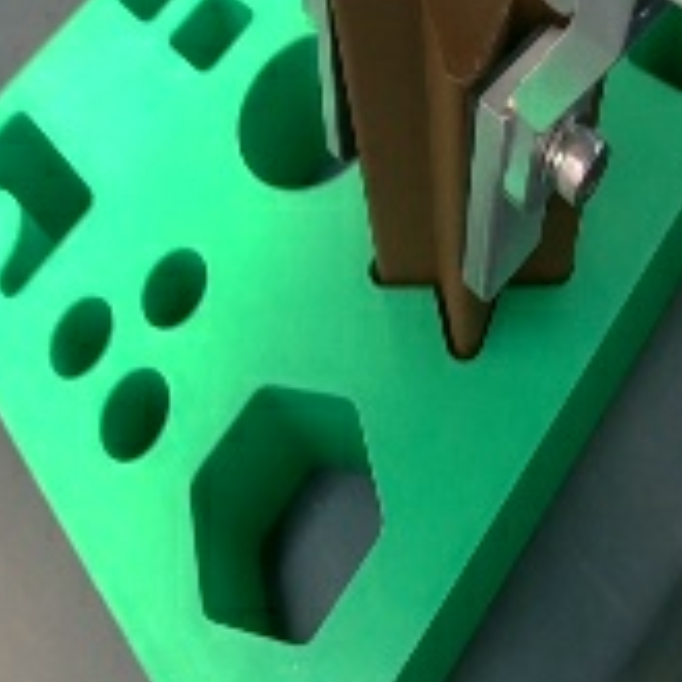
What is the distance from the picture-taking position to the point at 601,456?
0.20 meters

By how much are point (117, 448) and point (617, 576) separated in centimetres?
14.9

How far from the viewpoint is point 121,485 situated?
180 millimetres

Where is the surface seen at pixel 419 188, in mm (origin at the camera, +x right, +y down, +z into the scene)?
(18, -27, 148)

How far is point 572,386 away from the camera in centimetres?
15.4

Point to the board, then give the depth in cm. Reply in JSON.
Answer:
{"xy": [130, 283], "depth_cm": 20.0}

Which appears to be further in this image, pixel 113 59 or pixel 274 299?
pixel 113 59

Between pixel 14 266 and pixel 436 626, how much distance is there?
0.17 metres

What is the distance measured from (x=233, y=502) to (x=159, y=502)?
0.03 metres

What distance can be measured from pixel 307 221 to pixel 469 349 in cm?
5.9

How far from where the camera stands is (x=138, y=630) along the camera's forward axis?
6.49 inches

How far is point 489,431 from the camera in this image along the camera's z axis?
0.15m

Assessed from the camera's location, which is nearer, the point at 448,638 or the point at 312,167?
the point at 448,638

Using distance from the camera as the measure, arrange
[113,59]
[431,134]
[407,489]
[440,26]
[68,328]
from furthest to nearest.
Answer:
[113,59], [68,328], [407,489], [431,134], [440,26]

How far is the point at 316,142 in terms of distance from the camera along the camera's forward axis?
242 mm

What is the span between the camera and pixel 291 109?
229 millimetres

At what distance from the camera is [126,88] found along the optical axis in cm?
23.0

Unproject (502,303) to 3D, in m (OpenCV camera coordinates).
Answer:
(0.042, -0.007, 0.165)
